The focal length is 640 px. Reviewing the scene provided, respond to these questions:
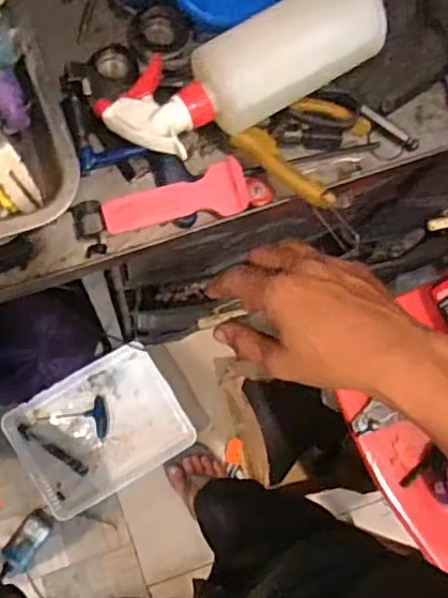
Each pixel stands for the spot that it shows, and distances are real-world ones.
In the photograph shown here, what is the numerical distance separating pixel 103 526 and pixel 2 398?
0.34 m

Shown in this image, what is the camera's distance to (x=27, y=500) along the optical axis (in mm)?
1262

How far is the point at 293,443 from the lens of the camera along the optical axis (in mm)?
1352

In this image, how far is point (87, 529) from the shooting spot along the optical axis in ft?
4.22

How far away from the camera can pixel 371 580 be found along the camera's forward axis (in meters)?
0.42

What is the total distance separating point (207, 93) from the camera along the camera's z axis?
0.50 m

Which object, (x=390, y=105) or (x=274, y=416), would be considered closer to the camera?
(x=390, y=105)

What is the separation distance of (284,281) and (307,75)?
180mm

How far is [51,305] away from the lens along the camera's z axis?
118.0cm

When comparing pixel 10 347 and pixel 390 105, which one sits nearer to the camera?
pixel 390 105

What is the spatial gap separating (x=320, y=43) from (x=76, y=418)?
1.02 m

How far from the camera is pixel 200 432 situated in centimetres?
138.1

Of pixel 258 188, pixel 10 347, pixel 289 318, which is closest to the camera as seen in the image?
pixel 289 318

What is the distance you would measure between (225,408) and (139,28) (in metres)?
0.93

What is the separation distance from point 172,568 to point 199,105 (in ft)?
3.52

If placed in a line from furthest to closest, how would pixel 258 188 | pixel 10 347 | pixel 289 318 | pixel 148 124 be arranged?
pixel 10 347 > pixel 258 188 > pixel 148 124 > pixel 289 318

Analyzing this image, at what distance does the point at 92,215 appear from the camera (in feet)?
1.71

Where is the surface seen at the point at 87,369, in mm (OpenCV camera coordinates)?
(-293, 151, 1340)

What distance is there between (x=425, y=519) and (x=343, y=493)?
0.44m

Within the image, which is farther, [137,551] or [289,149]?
[137,551]

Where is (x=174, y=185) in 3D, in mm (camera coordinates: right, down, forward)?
(-42, -94, 539)

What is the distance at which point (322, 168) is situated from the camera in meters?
0.57

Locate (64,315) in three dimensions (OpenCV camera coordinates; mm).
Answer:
(-302, 31, 1189)
